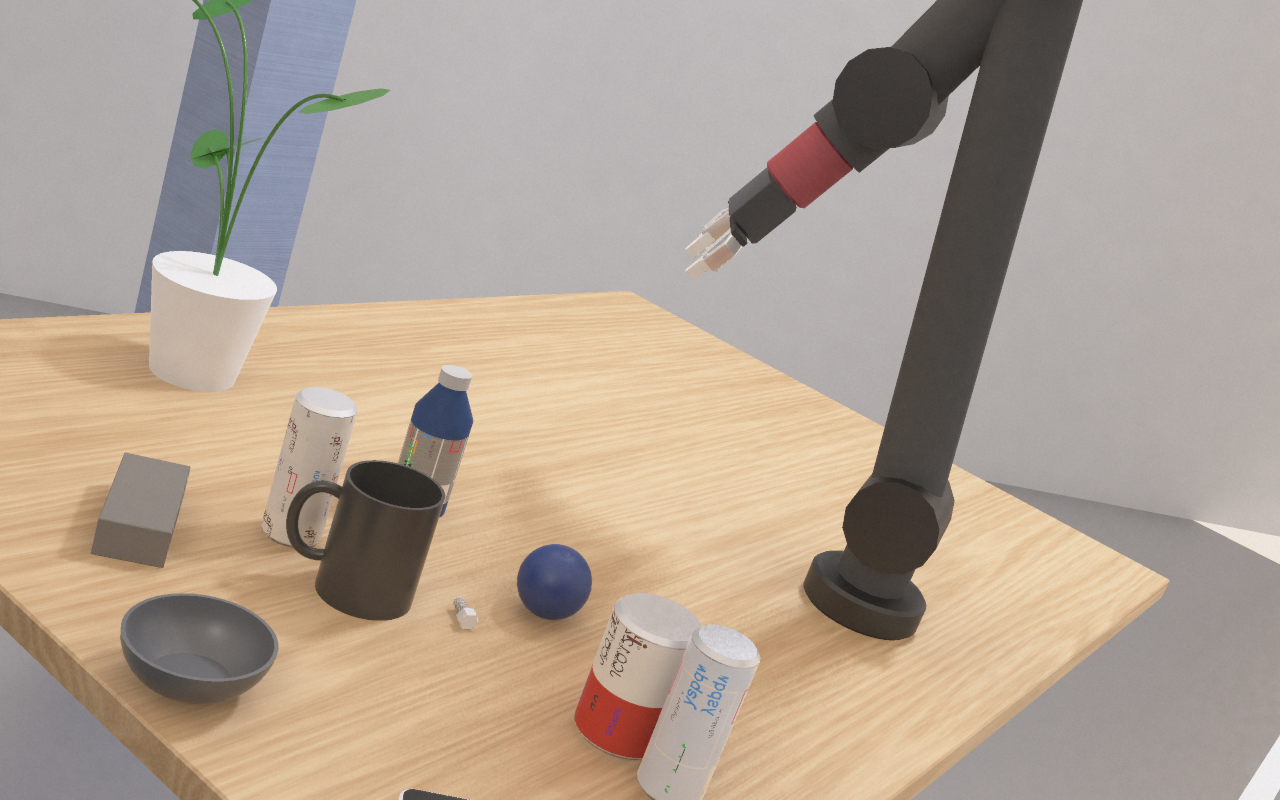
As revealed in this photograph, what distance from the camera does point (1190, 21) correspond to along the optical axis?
13.771 ft

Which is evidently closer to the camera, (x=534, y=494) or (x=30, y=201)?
(x=534, y=494)

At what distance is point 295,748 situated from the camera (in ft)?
3.107

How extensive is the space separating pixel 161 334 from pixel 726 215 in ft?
1.951

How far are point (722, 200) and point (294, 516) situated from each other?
9.718 ft

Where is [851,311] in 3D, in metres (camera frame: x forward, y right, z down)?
(4.260, 0.654, -0.274)

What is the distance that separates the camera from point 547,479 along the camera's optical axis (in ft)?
4.945

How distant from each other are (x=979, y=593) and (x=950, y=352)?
0.399 m

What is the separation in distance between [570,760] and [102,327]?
0.778 meters

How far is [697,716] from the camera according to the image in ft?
3.265

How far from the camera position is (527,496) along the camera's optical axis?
4.756 ft

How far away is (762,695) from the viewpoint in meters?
1.226

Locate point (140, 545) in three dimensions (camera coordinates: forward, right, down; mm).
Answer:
(1087, -394, 115)

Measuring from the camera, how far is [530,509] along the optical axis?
1.423 metres

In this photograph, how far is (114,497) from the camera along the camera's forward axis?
3.635 feet

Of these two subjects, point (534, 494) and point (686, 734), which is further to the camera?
point (534, 494)

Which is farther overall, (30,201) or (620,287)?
(620,287)

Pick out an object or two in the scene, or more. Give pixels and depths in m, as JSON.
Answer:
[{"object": "box", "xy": [141, 510], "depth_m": 1.103}, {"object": "mug", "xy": [372, 538], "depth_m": 1.101}]
